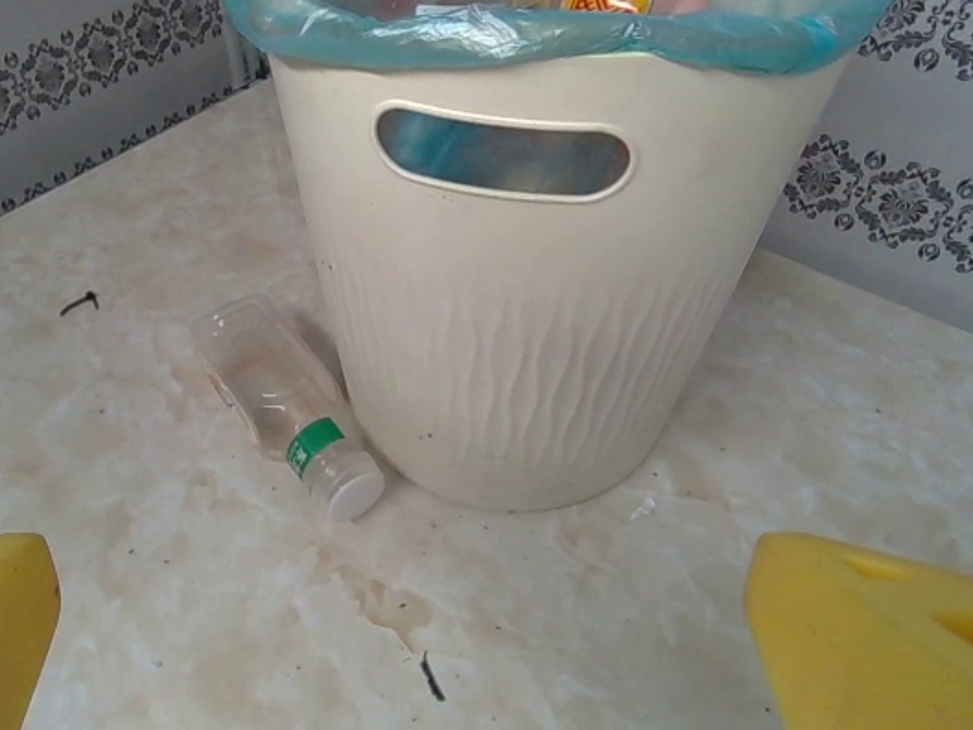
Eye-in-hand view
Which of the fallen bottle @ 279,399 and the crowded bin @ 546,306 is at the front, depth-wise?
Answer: The crowded bin
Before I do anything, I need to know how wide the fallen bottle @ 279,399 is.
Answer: ~2.3 in
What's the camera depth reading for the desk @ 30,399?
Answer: ~19.9 in
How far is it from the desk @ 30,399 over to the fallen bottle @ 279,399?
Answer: ~7.8 in
